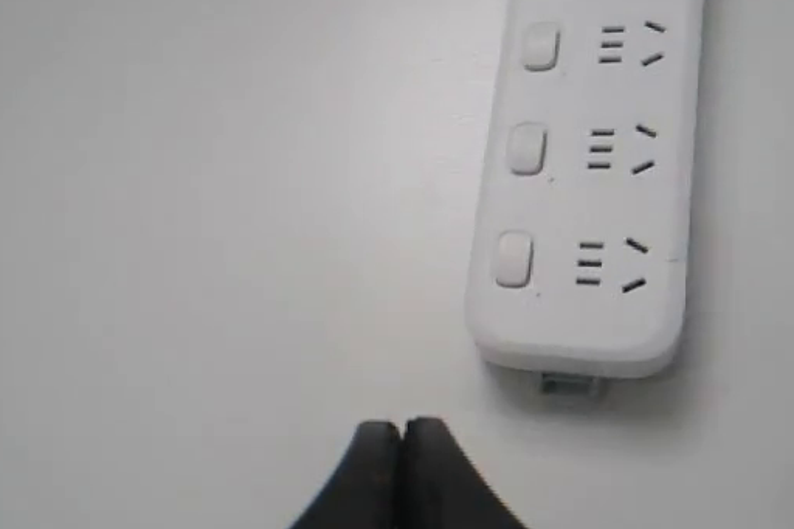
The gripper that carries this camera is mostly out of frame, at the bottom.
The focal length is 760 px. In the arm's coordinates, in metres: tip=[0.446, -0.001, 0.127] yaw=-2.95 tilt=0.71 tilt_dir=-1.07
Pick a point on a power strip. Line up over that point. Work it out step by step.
Power strip: at (577, 273)
Going straight down, the gripper lands at: (517, 527)
Offset right in the image ~ 0.027 m
Offset up in the image ~ 0.078 m
Image right, in the arm's axes = (cos(yaw), sin(yaw)) = (cos(-2.95), sin(-2.95)) = (-0.982, -0.190)
Image up, in the arm's axes = (-sin(yaw), cos(yaw)) = (0.190, -0.982)
Move = offset right * image right + offset up * image up = 0.027 * (-0.982, -0.190) + 0.078 * (0.190, -0.982) = (-0.012, -0.082) m
New position = tip + move = (0.446, -0.001) + (-0.012, -0.082) = (0.434, -0.083) m
Length of the move = sqrt((-0.012)**2 + (-0.082)**2) = 0.083 m
Lined up before the move (within 0.02 m)? 0.083 >= 0.02, so no
